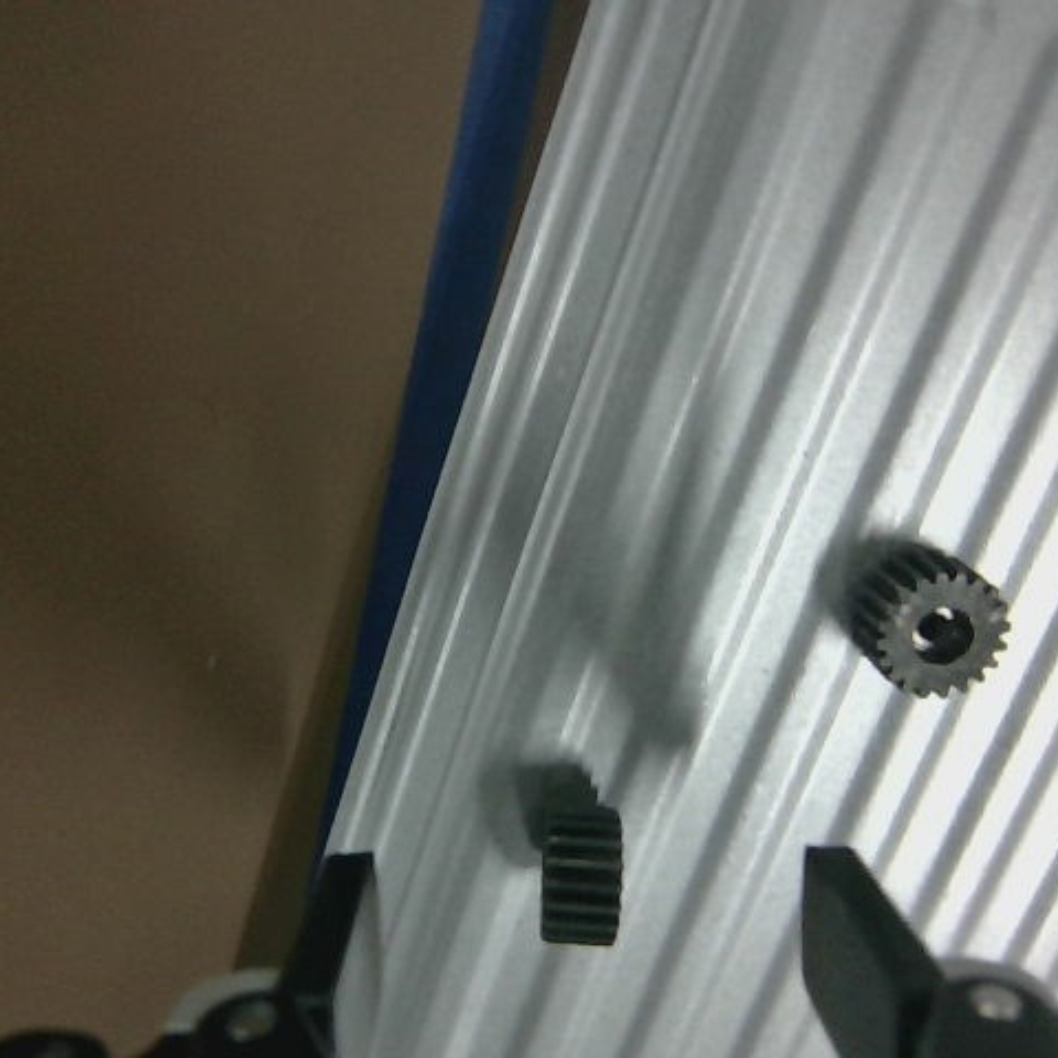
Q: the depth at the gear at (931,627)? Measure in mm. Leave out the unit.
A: 158
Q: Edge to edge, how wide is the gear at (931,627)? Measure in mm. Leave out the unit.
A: 22
